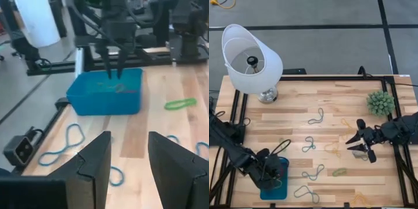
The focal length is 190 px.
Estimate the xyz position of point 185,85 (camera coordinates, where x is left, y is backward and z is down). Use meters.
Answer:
(-0.225, -0.515, -0.052)

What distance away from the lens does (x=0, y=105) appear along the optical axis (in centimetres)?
247.8

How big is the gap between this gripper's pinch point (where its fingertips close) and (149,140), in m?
0.01

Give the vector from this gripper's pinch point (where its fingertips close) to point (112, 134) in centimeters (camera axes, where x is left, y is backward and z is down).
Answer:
(-0.2, -30.5, 4.7)

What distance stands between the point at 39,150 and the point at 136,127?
21.9 centimetres

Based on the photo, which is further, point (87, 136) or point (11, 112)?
point (11, 112)

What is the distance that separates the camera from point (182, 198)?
65mm

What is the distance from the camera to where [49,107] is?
86.60 inches

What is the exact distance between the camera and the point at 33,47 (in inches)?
29.74

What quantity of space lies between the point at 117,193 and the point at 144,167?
67mm

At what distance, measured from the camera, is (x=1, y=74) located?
347.9 centimetres

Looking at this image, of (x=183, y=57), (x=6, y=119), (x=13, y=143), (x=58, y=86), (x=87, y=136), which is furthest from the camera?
(x=58, y=86)

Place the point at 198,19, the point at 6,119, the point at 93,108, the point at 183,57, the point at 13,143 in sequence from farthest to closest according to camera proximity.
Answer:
1. the point at 6,119
2. the point at 183,57
3. the point at 198,19
4. the point at 93,108
5. the point at 13,143

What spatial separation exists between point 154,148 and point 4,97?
113.99 inches

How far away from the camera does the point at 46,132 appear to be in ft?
1.53

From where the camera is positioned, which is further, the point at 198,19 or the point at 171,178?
the point at 198,19

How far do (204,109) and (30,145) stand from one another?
0.39 m

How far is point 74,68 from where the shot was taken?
734 millimetres

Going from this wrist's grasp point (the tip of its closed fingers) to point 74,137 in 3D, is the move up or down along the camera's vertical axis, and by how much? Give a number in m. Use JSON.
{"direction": "down", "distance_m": 0.055}

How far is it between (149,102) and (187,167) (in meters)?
0.43

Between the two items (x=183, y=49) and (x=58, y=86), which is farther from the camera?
(x=58, y=86)

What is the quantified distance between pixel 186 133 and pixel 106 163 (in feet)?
1.11

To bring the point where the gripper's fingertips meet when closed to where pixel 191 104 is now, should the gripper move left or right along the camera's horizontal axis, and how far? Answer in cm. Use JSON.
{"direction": "right", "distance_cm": 19.4}

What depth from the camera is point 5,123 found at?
2.09 metres

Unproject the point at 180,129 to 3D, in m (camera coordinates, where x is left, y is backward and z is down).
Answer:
(-0.159, -0.385, 0.051)

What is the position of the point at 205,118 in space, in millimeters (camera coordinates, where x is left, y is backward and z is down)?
(-218, -396, 31)

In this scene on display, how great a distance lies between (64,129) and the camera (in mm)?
463
